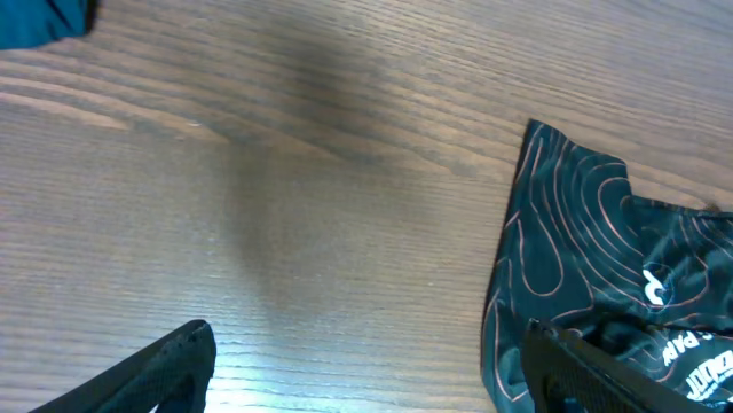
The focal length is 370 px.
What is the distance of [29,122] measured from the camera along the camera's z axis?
22.1cm

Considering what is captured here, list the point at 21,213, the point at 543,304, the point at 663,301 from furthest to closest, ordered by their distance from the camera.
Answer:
1. the point at 663,301
2. the point at 543,304
3. the point at 21,213

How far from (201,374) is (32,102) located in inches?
9.27

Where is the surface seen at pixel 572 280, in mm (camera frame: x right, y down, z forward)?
(162, 59, 295)

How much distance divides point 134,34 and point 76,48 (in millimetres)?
35

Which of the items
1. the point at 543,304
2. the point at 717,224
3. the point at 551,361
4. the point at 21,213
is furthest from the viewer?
the point at 717,224

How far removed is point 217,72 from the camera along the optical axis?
0.254 metres

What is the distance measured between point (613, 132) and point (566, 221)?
0.104m

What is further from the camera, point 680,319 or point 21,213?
point 680,319

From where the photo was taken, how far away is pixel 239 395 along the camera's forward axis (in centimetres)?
22.7

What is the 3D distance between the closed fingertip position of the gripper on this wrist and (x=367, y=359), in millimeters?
168

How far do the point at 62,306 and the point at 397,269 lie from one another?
204mm

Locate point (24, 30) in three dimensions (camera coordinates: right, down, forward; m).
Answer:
(-0.203, -0.104, 0.217)

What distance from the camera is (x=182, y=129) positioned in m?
0.242

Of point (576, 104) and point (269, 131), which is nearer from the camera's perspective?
point (269, 131)

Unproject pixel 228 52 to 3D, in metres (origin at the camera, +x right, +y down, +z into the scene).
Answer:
(-0.098, -0.108, 0.258)

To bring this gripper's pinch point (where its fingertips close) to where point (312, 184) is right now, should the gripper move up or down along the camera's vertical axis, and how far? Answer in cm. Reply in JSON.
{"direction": "up", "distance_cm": 5.0}

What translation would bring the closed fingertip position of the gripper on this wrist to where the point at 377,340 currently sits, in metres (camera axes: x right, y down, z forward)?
(0.006, 0.057, 0.157)

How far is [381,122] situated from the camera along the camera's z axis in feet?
0.913

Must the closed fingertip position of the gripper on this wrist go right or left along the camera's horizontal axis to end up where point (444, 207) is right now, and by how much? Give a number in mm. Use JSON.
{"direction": "right", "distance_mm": 58}

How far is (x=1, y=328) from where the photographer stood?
0.203m

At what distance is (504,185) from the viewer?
0.971 ft

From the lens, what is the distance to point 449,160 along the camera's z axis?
0.944ft

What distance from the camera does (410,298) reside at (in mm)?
263

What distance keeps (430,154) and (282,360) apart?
0.178 meters

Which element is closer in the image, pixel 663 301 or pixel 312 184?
pixel 312 184

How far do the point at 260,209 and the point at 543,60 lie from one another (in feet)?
0.895
